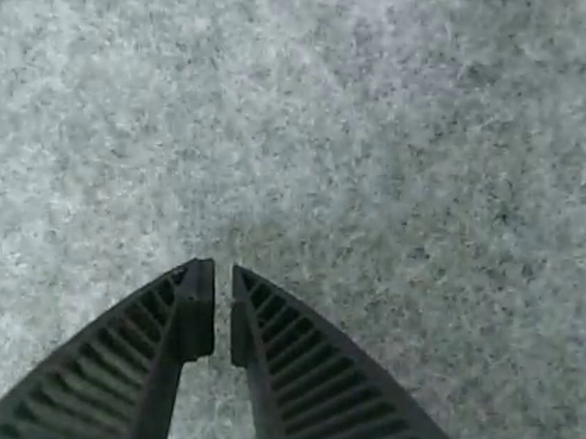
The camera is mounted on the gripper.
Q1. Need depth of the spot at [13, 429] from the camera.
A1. 8.6 cm

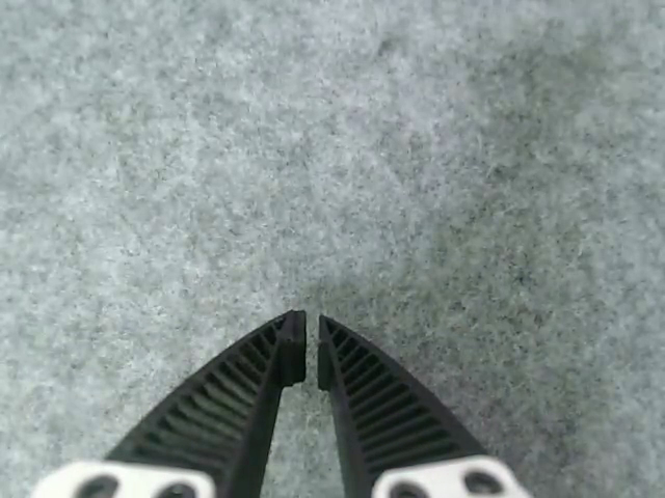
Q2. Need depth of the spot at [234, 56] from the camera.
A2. 14.6 cm

